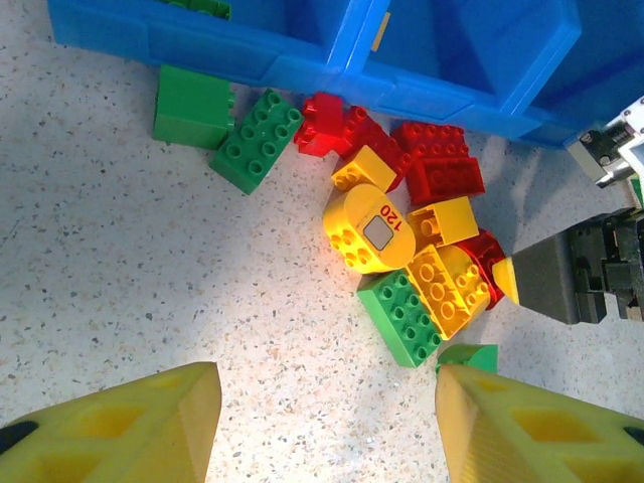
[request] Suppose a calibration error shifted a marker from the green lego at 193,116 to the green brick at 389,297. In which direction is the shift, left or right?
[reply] Right
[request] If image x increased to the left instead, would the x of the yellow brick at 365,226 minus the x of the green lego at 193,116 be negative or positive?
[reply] Negative
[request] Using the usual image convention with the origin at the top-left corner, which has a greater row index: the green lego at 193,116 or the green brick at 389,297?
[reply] The green brick
